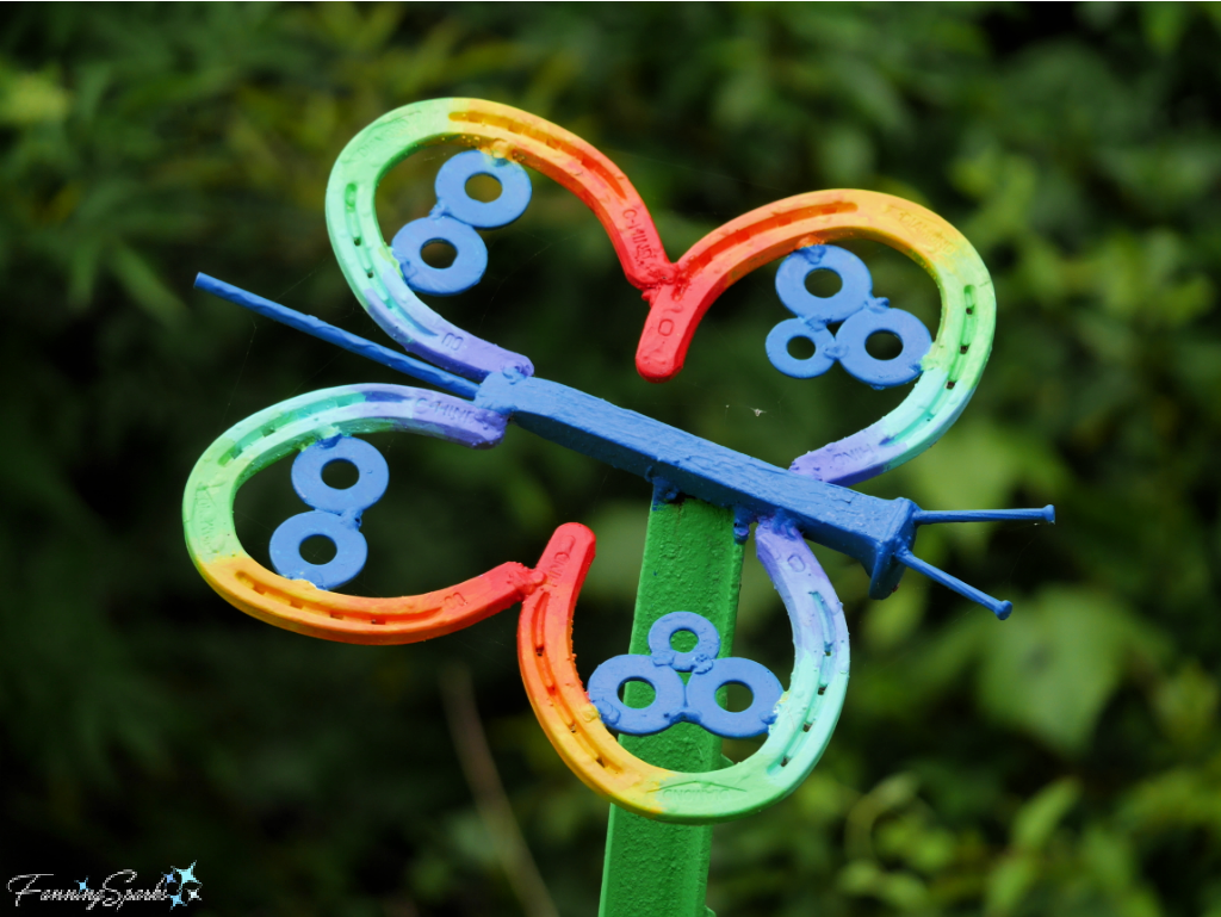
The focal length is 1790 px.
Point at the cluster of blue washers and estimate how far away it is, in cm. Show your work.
Location: (681, 693)
Opposite edges: (592, 677), (781, 691)
Apparent size = √((781 - 592)² + (691 - 677)²) = 190 px
Physical size ≈ 6.8 cm
Depth = focal length · physical size / apparent size = 1790 · 6.8 / 190 = 64.1 cm
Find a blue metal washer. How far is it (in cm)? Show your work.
Location: (637, 714)
Opposite edges: (590, 680), (681, 708)
Apparent size = √((681 - 590)² + (708 - 680)²) = 95 px
Physical size ≈ 3.4 cm
Depth = focal length · physical size / apparent size = 1790 · 3.4 / 95 = 64.1 cm
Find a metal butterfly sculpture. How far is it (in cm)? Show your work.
Location: (611, 441)
Opposite edges: (202, 283), (1051, 520)
Apparent size = √((1051 - 202)² + (520 - 283)²) = 881 px
Physical size ≈ 33.5 cm
Depth = focal length · physical size / apparent size = 1790 · 33.5 / 881 = 68.1 cm
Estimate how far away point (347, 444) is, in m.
0.68
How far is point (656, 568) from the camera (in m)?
0.68
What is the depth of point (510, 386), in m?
0.69
